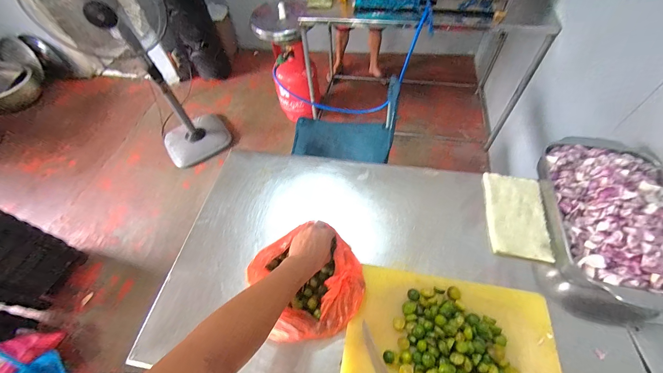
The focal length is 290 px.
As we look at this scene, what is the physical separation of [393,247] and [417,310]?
0.16m

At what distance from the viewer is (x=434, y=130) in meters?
1.91

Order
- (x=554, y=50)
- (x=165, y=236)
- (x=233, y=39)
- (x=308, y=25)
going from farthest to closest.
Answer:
(x=233, y=39) → (x=165, y=236) → (x=308, y=25) → (x=554, y=50)

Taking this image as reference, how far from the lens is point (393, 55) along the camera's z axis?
7.391 ft

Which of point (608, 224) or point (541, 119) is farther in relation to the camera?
point (541, 119)

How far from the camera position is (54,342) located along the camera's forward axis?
4.561 feet

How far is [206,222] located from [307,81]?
46.17 inches

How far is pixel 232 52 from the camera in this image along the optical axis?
7.740 feet

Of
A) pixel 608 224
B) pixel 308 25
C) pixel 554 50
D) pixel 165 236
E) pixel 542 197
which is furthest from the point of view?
pixel 165 236

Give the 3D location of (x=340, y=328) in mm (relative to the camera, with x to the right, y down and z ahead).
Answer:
(19, 298, 598)

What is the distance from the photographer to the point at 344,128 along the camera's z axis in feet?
4.80

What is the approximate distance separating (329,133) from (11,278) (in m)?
1.76

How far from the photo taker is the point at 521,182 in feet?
2.54

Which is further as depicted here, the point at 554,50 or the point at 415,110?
the point at 415,110

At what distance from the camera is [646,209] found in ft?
1.94

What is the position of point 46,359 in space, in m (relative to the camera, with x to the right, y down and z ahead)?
(-1.352, 0.820, 1.355)

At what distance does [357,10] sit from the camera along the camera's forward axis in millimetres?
1343

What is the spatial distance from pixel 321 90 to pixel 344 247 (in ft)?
5.78

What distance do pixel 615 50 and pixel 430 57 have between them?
130.1 cm

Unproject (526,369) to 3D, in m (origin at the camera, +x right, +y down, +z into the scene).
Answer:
(0.365, 0.342, 0.533)

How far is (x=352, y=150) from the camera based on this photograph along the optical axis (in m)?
1.46

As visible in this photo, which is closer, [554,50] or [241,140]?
[554,50]

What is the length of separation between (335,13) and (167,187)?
1477 millimetres
